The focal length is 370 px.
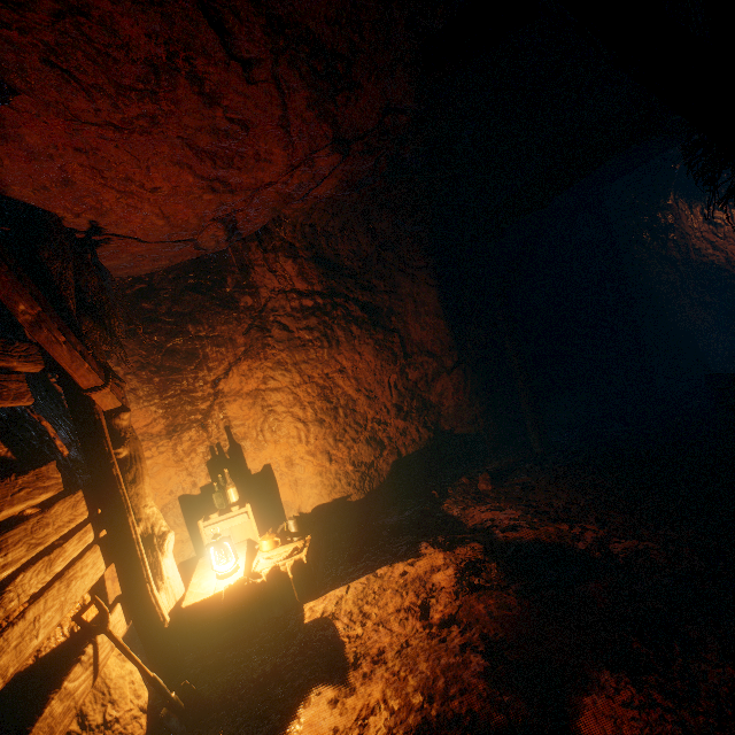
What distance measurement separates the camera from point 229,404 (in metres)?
5.63

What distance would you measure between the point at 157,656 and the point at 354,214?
5.65m

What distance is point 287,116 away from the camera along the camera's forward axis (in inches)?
115

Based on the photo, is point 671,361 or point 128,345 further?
point 671,361

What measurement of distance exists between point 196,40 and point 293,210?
278 cm

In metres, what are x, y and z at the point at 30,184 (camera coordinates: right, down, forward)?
(-2.72, -1.48, 2.96)

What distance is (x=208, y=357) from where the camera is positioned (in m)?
5.59

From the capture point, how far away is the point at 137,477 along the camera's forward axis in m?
3.72

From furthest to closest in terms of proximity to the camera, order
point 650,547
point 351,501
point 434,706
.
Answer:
point 351,501 → point 650,547 → point 434,706

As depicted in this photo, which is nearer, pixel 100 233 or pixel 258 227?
pixel 100 233

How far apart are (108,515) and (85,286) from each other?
91.0 inches

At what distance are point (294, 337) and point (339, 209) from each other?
1968 millimetres

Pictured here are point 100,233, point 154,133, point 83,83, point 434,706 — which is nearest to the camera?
point 83,83

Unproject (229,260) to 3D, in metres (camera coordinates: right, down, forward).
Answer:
(-2.06, -1.60, 5.47)

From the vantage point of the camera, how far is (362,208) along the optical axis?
5395mm

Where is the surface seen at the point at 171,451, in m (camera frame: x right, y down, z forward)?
(-2.82, 1.22, 5.30)

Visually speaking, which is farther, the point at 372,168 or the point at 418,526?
the point at 418,526

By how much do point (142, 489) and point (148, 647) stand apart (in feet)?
4.56

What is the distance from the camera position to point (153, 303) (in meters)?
5.38

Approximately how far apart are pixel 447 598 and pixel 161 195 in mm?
4612

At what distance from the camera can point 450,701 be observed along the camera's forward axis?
2.39 m

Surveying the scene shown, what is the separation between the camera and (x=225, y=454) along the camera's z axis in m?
5.63

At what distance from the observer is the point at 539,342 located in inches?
282
